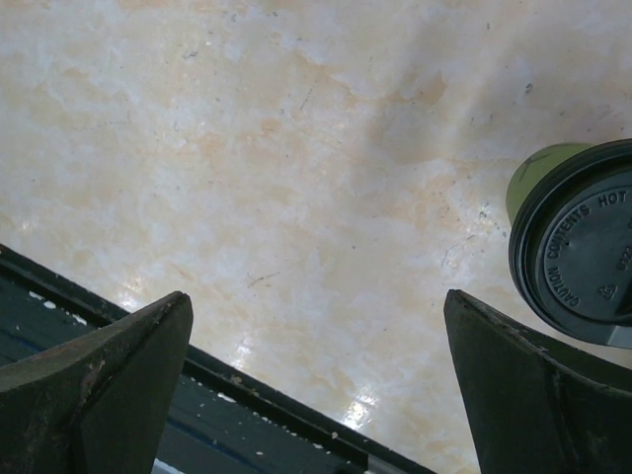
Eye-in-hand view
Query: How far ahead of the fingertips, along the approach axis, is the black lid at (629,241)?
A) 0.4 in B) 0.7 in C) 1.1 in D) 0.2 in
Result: C
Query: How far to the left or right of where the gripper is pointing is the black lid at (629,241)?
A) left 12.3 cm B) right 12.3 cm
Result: B
